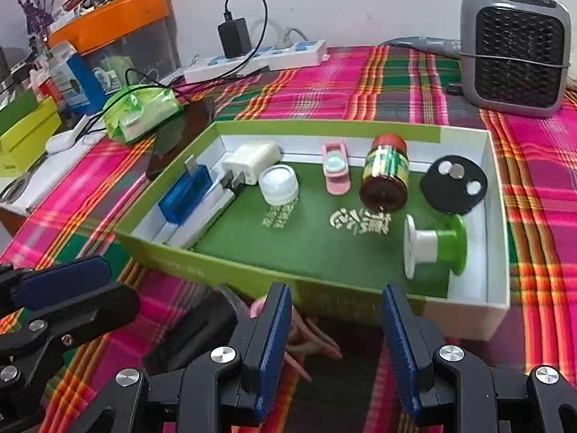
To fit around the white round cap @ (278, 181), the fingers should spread 2.7 cm.
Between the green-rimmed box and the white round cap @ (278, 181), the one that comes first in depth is the green-rimmed box.
